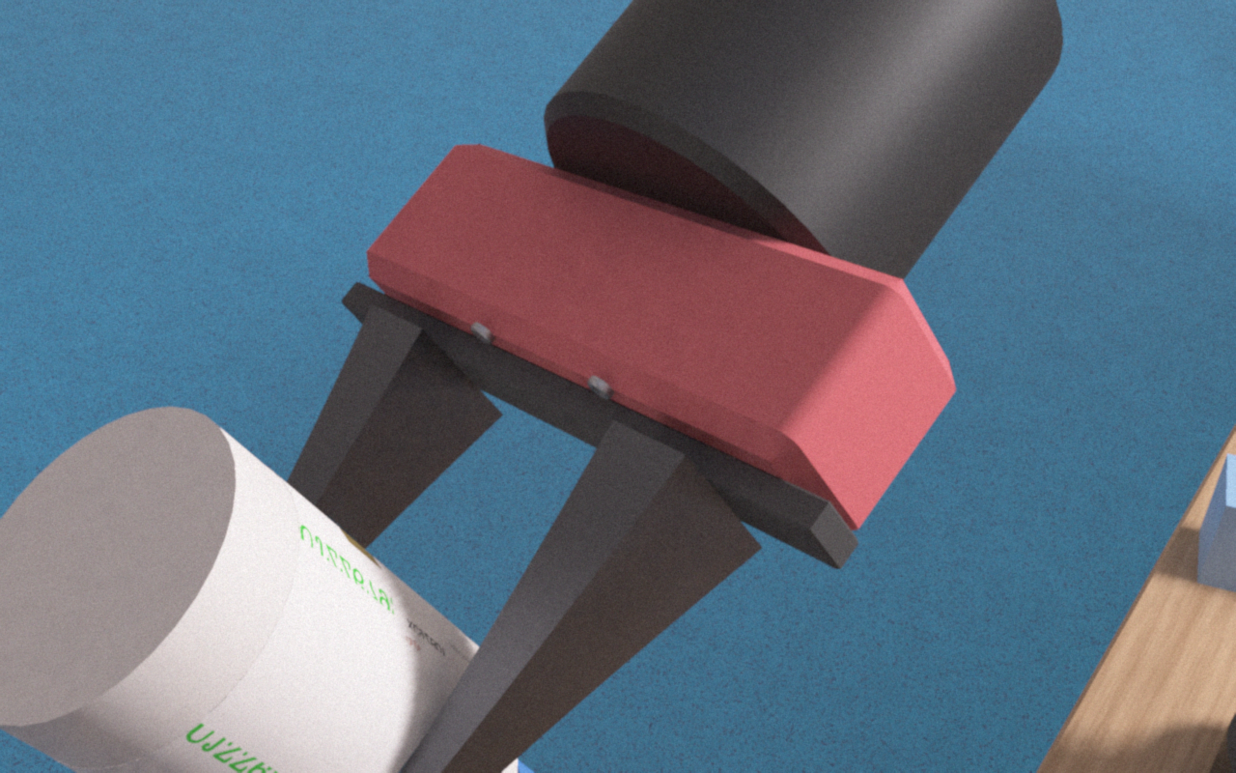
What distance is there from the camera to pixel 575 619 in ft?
0.815

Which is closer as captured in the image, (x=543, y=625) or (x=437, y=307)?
(x=543, y=625)

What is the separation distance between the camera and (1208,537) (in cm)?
68.4

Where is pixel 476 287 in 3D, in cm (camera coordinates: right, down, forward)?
(-2.7, -1.9, 29.6)

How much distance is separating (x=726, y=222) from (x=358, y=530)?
0.303ft

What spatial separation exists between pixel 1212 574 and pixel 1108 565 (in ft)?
4.847

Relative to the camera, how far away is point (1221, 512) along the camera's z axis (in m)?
0.665

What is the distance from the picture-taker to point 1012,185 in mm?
2926

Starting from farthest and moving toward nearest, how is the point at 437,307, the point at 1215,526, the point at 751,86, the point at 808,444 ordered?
the point at 1215,526 → the point at 437,307 → the point at 751,86 → the point at 808,444

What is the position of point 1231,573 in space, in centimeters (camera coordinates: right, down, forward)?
(26.5, 8.1, 67.7)

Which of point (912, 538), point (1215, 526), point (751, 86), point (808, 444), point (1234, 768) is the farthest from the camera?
point (912, 538)

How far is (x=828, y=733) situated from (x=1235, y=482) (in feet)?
4.007

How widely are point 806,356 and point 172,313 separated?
232.8 centimetres

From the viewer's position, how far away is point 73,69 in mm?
3114

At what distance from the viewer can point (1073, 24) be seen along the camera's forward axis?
11.620 feet

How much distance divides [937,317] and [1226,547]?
1911 millimetres

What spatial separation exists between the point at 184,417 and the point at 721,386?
84mm

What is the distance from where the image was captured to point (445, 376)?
0.997 ft

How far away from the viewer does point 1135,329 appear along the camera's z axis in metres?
2.555

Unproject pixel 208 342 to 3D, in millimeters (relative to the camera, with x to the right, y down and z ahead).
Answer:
(-626, -67, 2398)

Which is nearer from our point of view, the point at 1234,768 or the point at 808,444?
the point at 808,444

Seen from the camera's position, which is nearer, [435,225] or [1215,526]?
[435,225]

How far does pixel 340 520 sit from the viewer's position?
0.297 m
